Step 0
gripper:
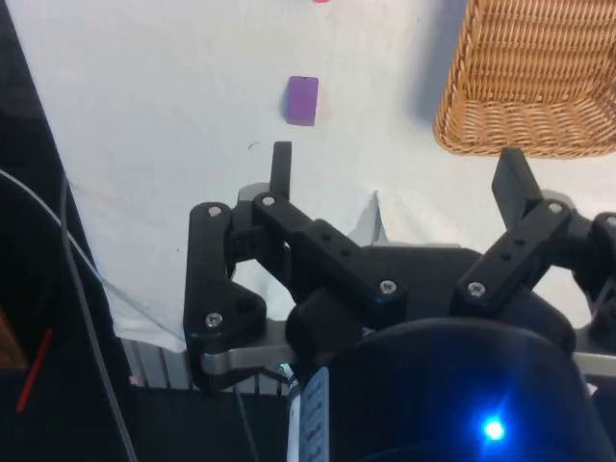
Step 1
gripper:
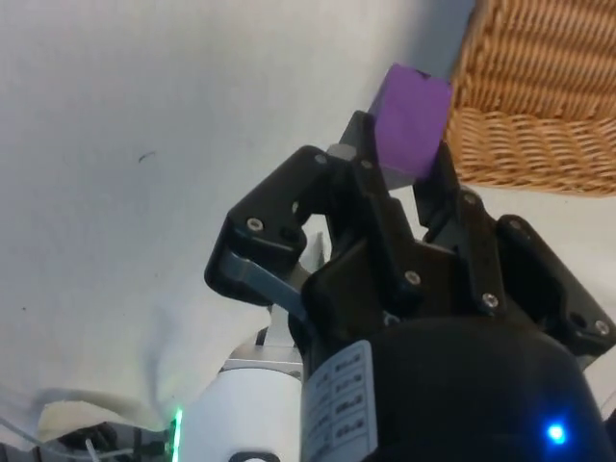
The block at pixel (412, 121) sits 0.212 m from the camera.
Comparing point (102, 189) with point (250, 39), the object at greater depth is point (102, 189).
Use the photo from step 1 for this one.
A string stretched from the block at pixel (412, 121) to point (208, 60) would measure 0.222 m.
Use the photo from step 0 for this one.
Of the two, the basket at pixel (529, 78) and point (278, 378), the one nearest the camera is the basket at pixel (529, 78).
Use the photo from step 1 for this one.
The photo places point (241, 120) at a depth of 0.424 m.
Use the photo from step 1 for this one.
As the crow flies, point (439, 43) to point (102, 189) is 0.272 m.
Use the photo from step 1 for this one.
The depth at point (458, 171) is 0.380 m.
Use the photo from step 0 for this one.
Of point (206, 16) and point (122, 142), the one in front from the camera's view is point (206, 16).
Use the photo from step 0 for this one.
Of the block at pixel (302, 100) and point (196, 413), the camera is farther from point (196, 413).
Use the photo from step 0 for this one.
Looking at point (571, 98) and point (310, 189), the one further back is point (310, 189).
